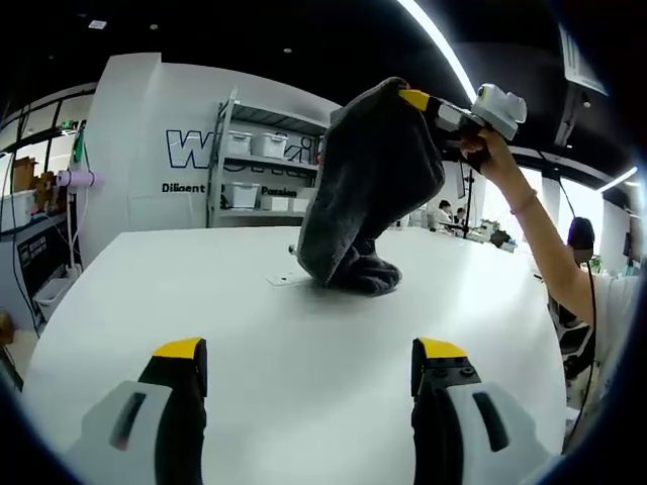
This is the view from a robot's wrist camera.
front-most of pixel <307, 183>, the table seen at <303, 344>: The table seen at <303, 344>
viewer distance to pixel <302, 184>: 3.52 meters
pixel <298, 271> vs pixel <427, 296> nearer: Pixel <427, 296>
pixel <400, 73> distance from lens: 2.30 meters
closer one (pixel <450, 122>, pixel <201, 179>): Pixel <450, 122>
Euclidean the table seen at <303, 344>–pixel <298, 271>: 0.27 meters
